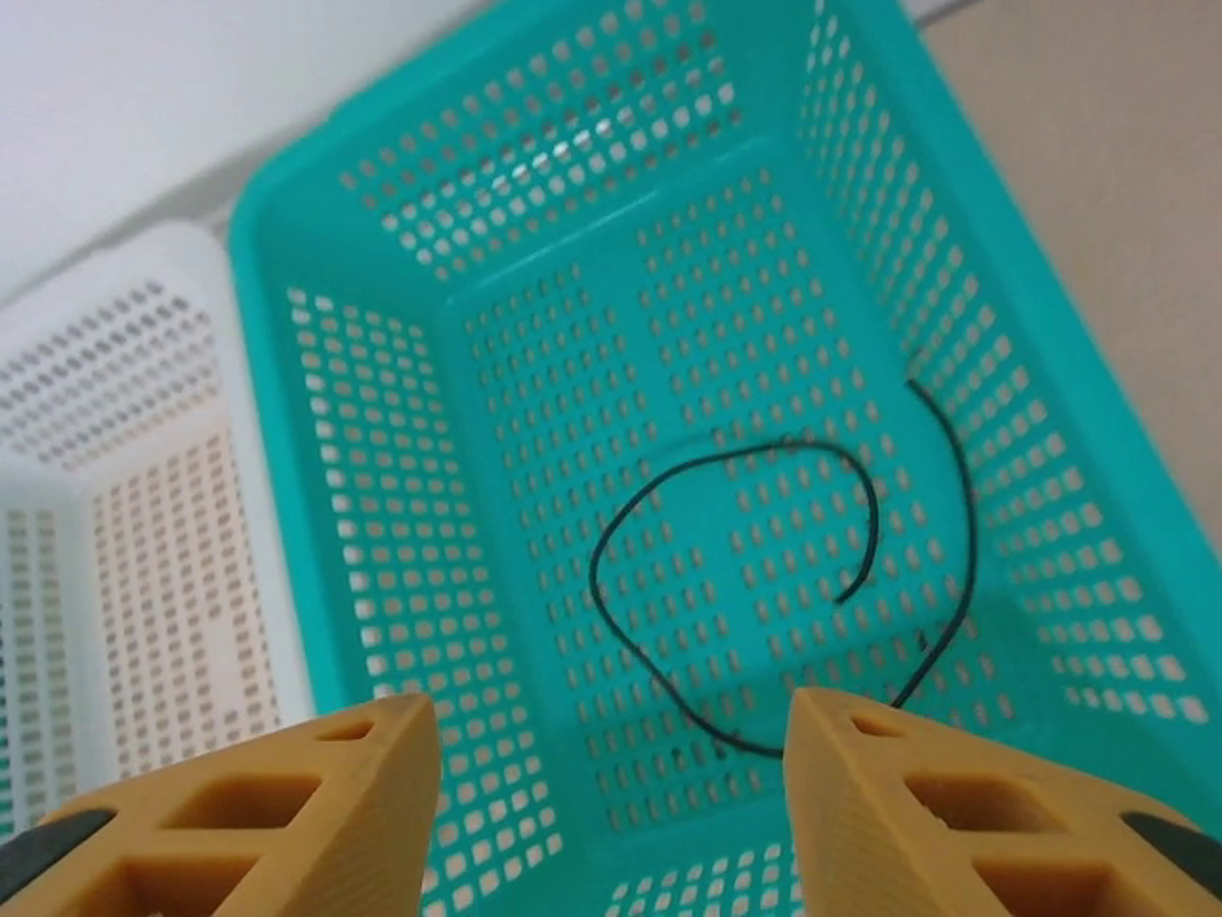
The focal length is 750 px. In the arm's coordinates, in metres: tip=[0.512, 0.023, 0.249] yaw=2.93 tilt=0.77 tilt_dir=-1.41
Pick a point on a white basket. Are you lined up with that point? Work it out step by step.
White basket: pixel (138, 663)
Where the gripper would land, going straight down: (803, 663)
Error right in the picture ≈ -0.363 m
Error up in the picture ≈ -0.006 m
Picture right, in the arm's axes = (cos(yaw), sin(yaw)) = (cos(2.93), sin(2.93)) = (-0.978, 0.210)
Picture up, in the arm's axes = (-sin(yaw), cos(yaw)) = (-0.210, -0.978)
Move = error right · picture right + error up · picture up = -0.363 · (-0.978, 0.210) + (-0.006) · (-0.210, -0.978) = (0.356, -0.070) m
New position = tip + move = (0.512, 0.023) + (0.356, -0.070) = (0.868, -0.047) m
Distance to move = √(0.356² + (-0.070)²) = 0.363 m
Lined up (within 0.02 m)? 0.363 ≥ 0.02, so no
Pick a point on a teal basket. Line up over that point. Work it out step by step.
Teal basket: pixel (608, 243)
Where the gripper would land, going straight down: (803, 663)
Error right in the picture ≈ -0.080 m
Error up in the picture ≈ 0.196 m
Picture right, in the arm's axes = (cos(yaw), sin(yaw)) = (cos(2.93), sin(2.93)) = (-0.978, 0.210)
Picture up, in the arm's axes = (-sin(yaw), cos(yaw)) = (-0.210, -0.978)
Move = error right · picture right + error up · picture up = -0.080 · (-0.978, 0.210) + 0.196 · (-0.210, -0.978) = (0.037, -0.208) m
New position = tip + move = (0.512, 0.023) + (0.037, -0.208) = (0.549, -0.185) m
Distance to move = √(0.037² + (-0.208)²) = 0.211 m
Lined up to begin with (within 0.02 m)? 0.211 ≥ 0.02, so no
